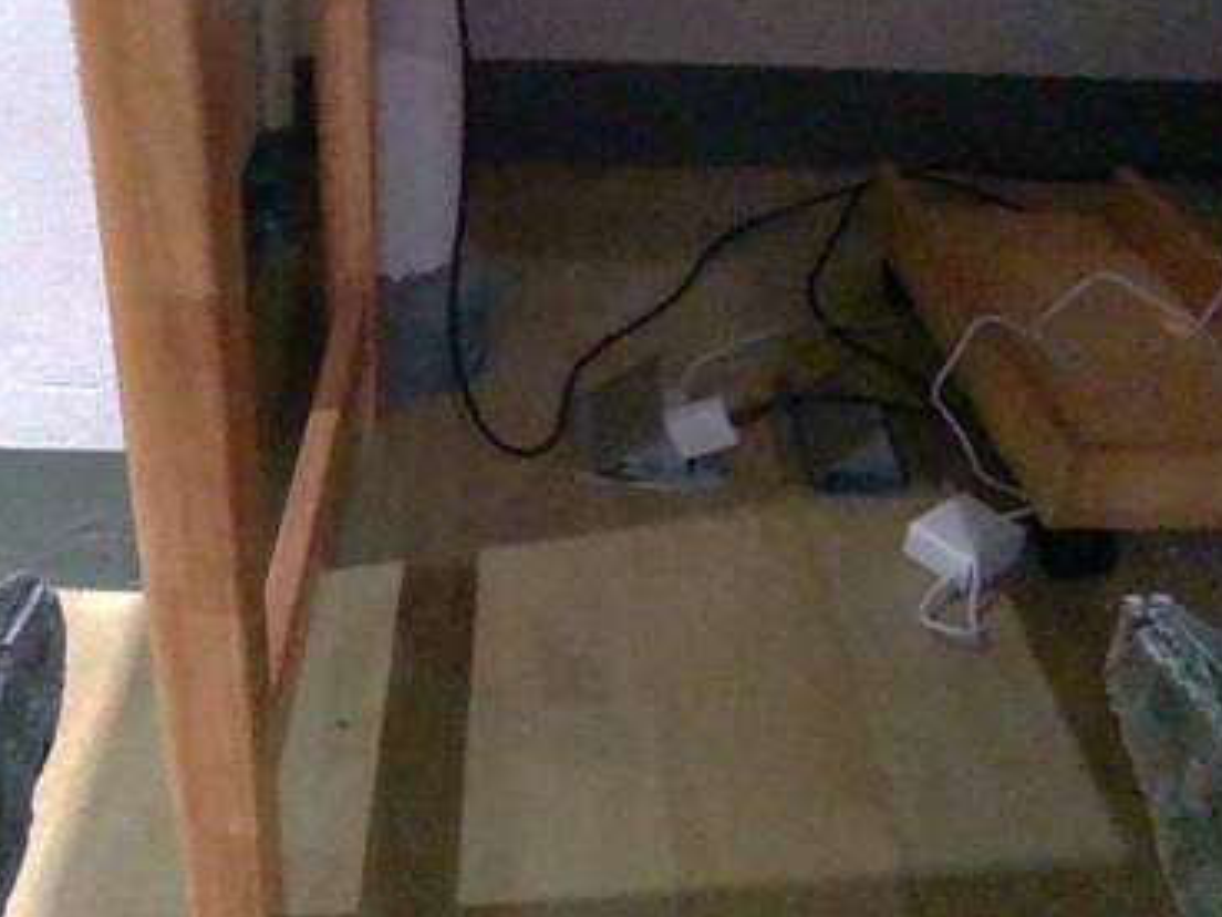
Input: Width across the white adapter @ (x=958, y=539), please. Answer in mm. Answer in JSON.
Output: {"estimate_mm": 63}
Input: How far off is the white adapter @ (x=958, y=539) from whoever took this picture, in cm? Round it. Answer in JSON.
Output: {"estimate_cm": 88}
